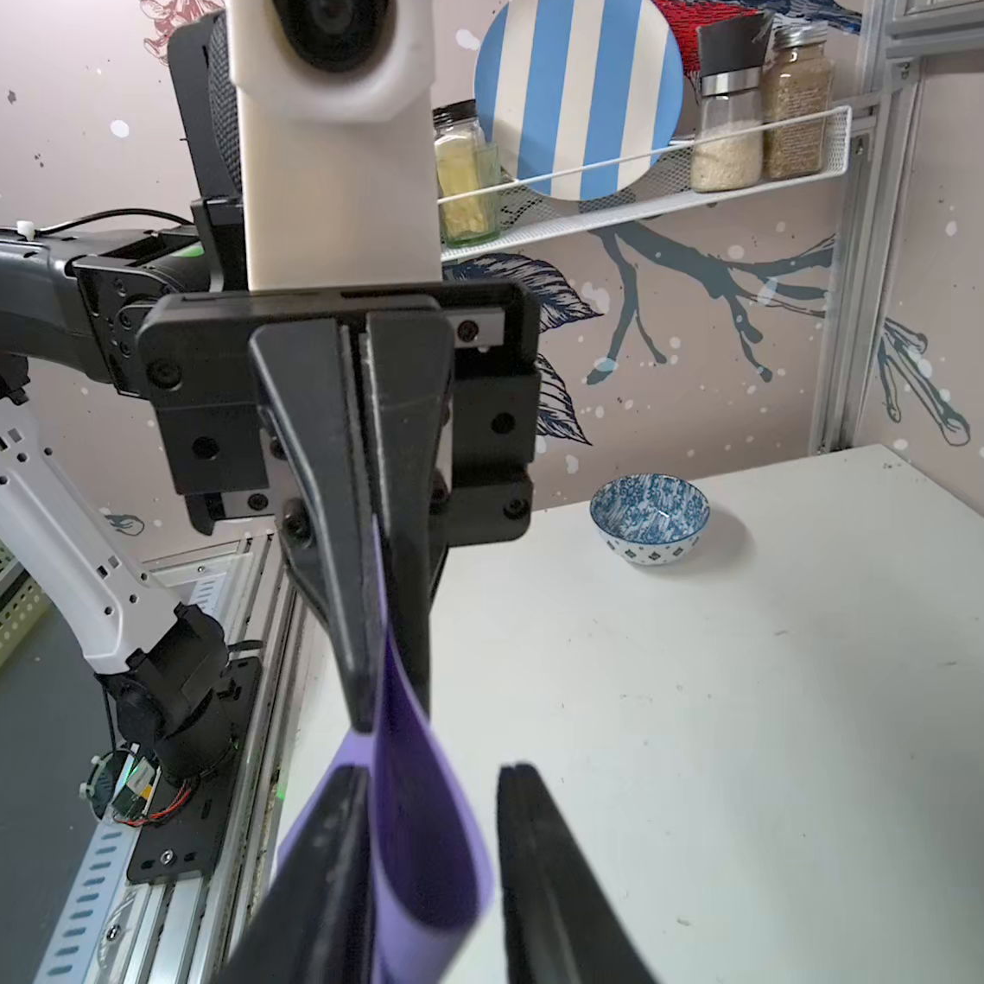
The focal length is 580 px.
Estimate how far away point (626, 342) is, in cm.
72.3
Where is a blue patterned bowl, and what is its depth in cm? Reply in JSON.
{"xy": [647, 511], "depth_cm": 66.5}
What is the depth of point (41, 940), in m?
0.431
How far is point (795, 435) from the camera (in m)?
0.794
